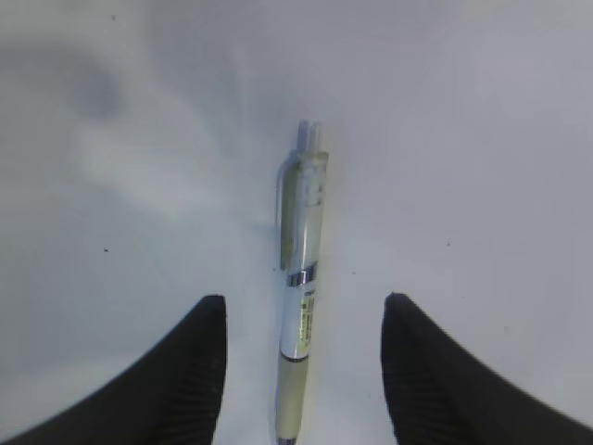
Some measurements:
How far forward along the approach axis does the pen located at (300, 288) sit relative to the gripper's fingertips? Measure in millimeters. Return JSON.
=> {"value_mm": 51}
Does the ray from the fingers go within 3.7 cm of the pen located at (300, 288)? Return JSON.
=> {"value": true}
